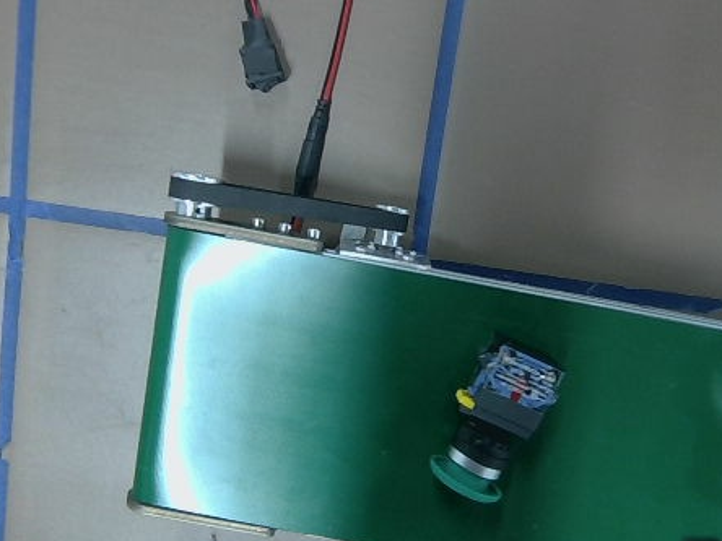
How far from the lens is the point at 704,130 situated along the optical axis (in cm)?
43.3

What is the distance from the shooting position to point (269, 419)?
39.2 cm

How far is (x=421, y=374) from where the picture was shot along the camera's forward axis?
0.387 m

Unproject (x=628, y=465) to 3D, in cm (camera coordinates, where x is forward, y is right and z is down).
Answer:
(38.9, 14.0, 10.2)

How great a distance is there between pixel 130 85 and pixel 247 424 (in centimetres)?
20.7

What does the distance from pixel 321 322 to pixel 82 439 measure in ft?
0.639

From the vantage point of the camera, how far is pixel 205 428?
1.289ft

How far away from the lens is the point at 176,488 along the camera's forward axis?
39.6 cm

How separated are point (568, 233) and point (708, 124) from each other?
10.0cm

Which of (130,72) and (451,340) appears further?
(130,72)

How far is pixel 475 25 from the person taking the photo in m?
0.429

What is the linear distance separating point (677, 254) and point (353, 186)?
7.73 inches

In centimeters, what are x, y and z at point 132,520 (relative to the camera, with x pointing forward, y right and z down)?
(48.1, -14.5, 16.0)

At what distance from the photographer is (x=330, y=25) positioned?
0.432m

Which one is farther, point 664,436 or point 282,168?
point 282,168

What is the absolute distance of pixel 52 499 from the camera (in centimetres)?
48.1

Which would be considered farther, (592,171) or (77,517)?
(77,517)

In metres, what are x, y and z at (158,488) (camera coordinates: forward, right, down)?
(0.396, -0.106, 0.114)

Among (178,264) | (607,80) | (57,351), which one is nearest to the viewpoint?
(178,264)

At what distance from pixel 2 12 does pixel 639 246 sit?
39.3 cm

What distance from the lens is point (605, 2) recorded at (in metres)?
0.425

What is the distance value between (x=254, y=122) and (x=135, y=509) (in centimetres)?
22.4

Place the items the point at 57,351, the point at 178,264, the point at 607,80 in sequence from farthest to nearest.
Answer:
the point at 57,351 → the point at 607,80 → the point at 178,264
